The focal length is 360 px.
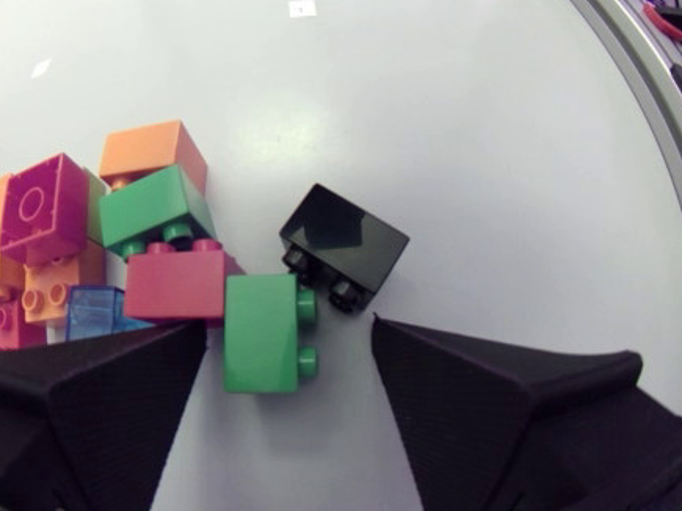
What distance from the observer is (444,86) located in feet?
0.500

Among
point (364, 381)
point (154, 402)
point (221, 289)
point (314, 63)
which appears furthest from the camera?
point (314, 63)

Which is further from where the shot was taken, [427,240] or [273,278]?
[427,240]

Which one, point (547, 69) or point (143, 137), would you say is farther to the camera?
point (547, 69)

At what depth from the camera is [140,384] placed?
0.196ft

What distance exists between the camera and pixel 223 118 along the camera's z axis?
0.474ft

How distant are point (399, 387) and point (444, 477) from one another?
2.9 centimetres

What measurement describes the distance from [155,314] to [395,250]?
69 millimetres

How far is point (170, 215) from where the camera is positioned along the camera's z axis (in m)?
0.096

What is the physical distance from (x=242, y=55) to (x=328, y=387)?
16.0cm

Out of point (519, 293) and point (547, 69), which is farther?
point (547, 69)

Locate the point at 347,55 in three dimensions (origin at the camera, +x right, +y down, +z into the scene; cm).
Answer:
(0.6, -9.8, 15.7)

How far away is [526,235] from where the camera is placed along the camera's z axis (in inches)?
5.18

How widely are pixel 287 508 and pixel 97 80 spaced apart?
0.771ft

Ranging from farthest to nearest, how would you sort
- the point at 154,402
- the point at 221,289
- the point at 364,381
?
the point at 364,381
the point at 221,289
the point at 154,402

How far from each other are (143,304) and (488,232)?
12.3cm

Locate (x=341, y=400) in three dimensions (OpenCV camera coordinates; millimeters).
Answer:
(1, 49, 113)

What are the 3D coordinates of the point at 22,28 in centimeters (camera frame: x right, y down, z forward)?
(-30.2, -22.2, 18.5)

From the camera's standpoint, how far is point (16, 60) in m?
0.169

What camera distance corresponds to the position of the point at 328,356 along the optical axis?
0.385 feet

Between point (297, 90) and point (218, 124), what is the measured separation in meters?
0.039

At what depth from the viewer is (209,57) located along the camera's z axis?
0.157 m

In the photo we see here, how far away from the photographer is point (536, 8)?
182mm
